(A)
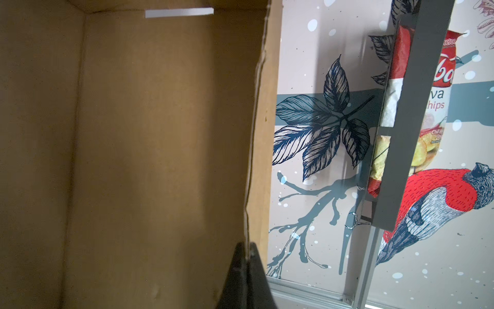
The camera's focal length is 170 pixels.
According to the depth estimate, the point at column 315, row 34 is 17.1 inches from the camera.
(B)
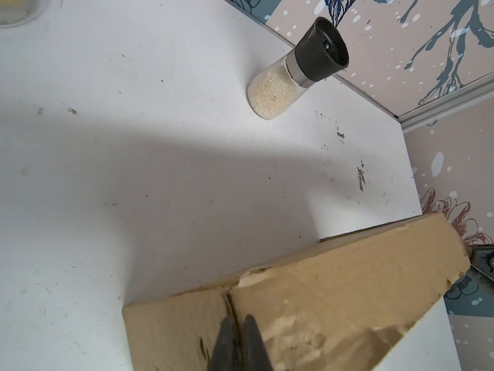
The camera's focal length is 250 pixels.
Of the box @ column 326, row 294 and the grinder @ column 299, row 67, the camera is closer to the box.
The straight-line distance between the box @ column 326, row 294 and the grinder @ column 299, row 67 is 10.4 inches.
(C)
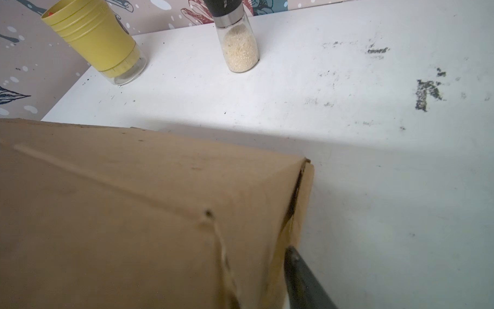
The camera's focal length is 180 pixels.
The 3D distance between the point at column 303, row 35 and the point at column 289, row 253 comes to 14.2 inches.
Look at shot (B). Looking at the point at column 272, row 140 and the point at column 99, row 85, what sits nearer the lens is the point at column 99, row 85.
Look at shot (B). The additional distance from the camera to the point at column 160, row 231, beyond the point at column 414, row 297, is 3.2 inches.
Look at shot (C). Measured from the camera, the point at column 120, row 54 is 15.6 inches away.
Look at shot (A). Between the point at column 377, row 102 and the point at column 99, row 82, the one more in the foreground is the point at column 99, row 82.
